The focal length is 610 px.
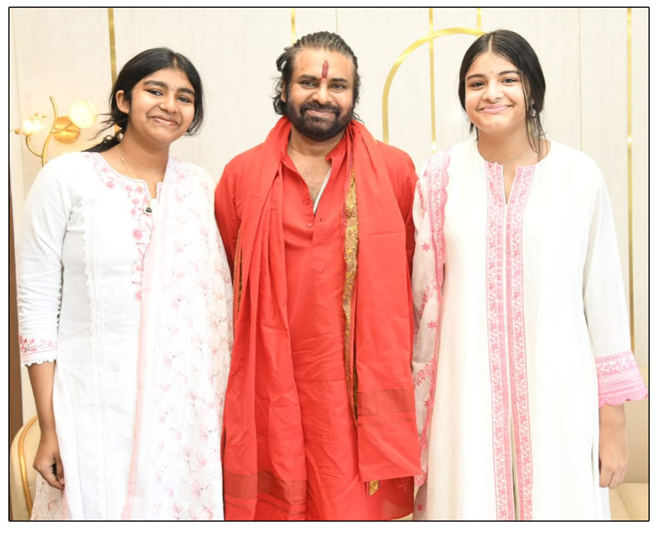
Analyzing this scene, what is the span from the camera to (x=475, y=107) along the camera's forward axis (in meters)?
1.79

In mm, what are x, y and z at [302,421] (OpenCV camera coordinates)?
(-95, 498, 1950)

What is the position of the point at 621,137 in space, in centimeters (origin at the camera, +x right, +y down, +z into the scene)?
(134, -60, 281)

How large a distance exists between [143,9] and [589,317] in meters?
2.25

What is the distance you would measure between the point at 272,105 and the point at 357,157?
96 centimetres

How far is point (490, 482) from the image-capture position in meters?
1.81

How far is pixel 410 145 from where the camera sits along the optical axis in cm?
284

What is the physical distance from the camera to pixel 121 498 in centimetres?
180

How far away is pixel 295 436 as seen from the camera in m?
1.91

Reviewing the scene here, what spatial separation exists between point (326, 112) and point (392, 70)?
95cm

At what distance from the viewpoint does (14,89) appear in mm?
2752

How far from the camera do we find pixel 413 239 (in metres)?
2.06

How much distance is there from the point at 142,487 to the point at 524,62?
5.50ft

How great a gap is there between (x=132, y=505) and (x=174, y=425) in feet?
0.83

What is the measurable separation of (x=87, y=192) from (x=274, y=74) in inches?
49.2

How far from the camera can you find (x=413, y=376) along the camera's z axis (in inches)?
77.5

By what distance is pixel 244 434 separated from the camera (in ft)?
6.18

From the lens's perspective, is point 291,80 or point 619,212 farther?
point 619,212

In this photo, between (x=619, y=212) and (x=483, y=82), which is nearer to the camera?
(x=483, y=82)

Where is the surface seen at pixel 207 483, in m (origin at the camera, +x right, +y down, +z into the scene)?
(-0.38, 0.66, 1.87)

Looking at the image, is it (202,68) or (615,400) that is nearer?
(615,400)
